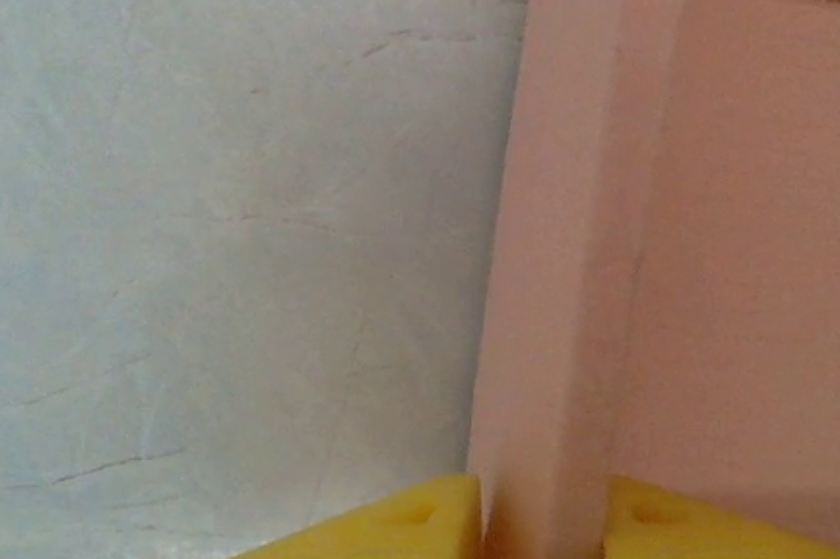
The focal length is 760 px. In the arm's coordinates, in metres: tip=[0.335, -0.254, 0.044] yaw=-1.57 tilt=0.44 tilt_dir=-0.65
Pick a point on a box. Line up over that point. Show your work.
Box: pixel (823, 280)
Spot straight below the gripper: (532, 514)
Error right in the image ≈ 0.056 m
Error up in the image ≈ 0.022 m
Image right, in the arm's axes = (cos(yaw), sin(yaw)) = (cos(-1.57), sin(-1.57)) = (0.001, -1.000)
Image up, in the arm's axes = (-sin(yaw), cos(yaw)) = (1.000, 0.001)
Move = error right × image right + error up × image up = 0.056 × (0.001, -1.000) + 0.022 × (1.000, 0.001) = (0.022, -0.056) m
Target = tip + move = (0.335, -0.254) + (0.022, -0.056) = (0.357, -0.310) m
Length of the move = √(0.022² + (-0.056)²) = 0.060 m
Already lined up (within 0.02 m)? 0.060 ≥ 0.02, so no
